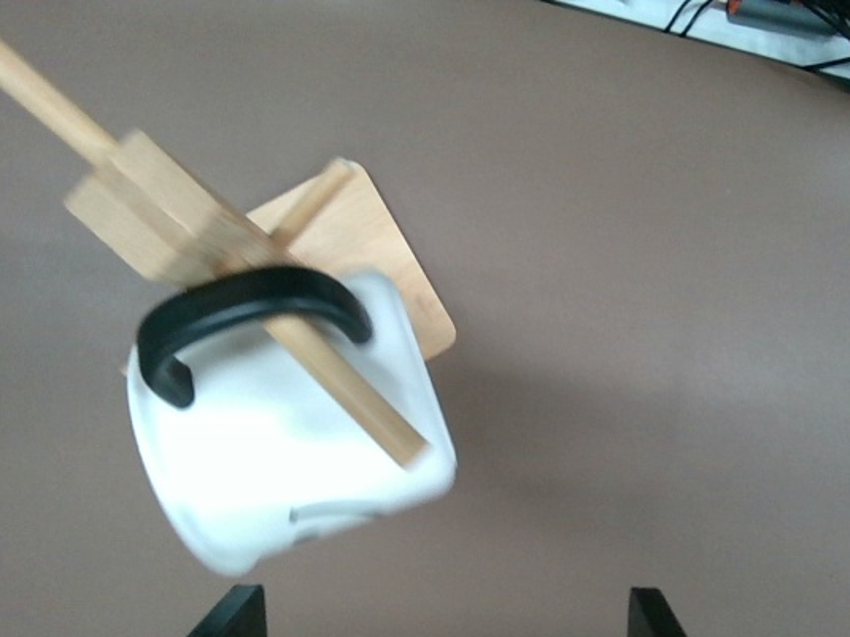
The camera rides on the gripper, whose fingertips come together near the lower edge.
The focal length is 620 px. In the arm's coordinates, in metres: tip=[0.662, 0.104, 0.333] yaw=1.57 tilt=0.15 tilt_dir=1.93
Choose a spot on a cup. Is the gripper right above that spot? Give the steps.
Cup: pixel (285, 420)
Where the gripper would land: (417, 451)
Gap right in the picture ~ -0.046 m
Gap up in the picture ~ 0.053 m
Picture right, in the arm's axes = (cos(yaw), sin(yaw)) = (cos(1.57), sin(1.57)) = (0.001, 1.000)
Picture up, in the arm's axes = (-sin(yaw), cos(yaw)) = (-1.000, 0.001)
Move = gap right * picture right + gap up * picture up = -0.046 * (0.001, 1.000) + 0.053 * (-1.000, 0.001) = (-0.053, -0.046) m
New position = tip + move = (0.662, 0.104) + (-0.053, -0.046) = (0.609, 0.058) m
Length of the move = sqrt((-0.053)**2 + (-0.046)**2) = 0.070 m
Lined up (within 0.02 m)? 0.070 >= 0.02, so no
